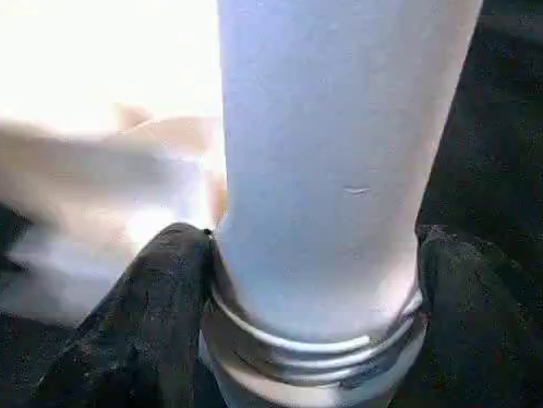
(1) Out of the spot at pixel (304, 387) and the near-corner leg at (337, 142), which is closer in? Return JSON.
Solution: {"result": "near-corner leg at (337, 142)"}
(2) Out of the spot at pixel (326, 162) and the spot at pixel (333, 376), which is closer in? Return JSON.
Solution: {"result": "spot at pixel (326, 162)"}
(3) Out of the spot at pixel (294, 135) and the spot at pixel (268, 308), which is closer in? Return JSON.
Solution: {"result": "spot at pixel (294, 135)"}
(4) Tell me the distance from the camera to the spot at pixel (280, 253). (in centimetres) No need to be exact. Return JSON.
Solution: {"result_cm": 8}
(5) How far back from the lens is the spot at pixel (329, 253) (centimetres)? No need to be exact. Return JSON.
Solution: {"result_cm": 8}
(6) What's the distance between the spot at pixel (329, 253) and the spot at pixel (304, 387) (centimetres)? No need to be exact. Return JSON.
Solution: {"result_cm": 3}
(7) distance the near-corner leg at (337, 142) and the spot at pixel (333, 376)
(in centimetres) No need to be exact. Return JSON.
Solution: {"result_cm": 5}
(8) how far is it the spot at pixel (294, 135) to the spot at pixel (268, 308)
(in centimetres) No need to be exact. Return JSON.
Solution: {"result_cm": 4}
